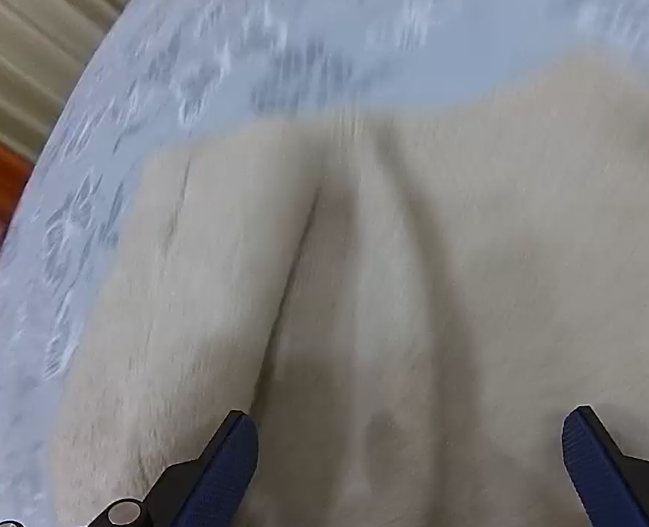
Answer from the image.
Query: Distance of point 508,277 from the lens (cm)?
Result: ~16.0 cm.
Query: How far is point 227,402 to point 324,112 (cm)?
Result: ~19.0 cm.
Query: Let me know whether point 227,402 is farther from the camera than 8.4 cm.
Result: Yes.
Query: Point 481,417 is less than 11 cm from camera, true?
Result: No.
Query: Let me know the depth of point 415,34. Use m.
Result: ~0.274 m.
